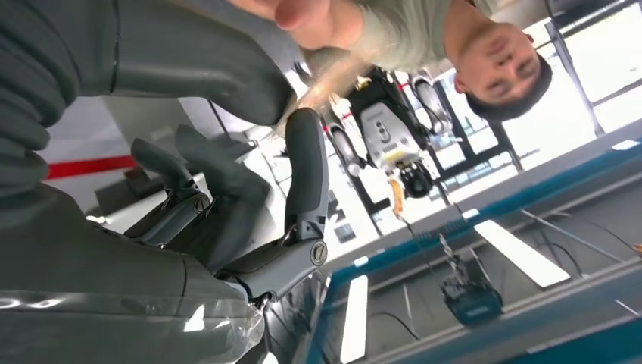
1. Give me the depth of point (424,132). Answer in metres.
approx. 1.783 m
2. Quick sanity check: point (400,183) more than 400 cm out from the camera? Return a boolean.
false
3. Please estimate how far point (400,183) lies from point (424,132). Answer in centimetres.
approx. 31.3 cm
